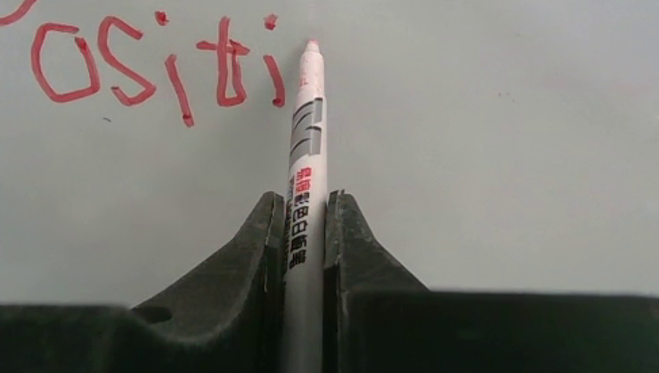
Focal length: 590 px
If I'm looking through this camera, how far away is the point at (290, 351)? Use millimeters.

The point at (290, 351) appears at a camera distance of 104 millimeters.

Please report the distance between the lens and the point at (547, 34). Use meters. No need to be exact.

Measured from the camera, the point at (547, 34) is 0.20 meters away.

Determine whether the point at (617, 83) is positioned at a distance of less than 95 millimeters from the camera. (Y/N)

N

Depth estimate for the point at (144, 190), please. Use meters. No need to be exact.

The distance from the camera to the point at (144, 190) is 0.24 meters.

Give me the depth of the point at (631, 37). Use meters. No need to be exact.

Looking through the camera, the point at (631, 37) is about 0.21 meters away.

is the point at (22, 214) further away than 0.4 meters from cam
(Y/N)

N

